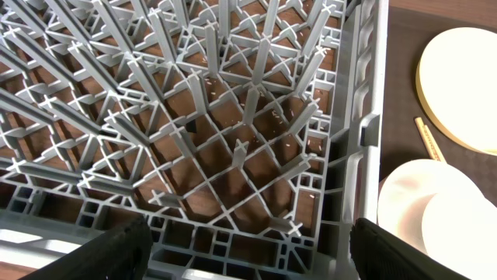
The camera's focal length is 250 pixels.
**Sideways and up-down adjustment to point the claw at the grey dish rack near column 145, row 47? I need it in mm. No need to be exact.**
132mm to the left / 38mm up

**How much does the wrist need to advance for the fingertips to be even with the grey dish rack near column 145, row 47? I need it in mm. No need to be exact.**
265mm

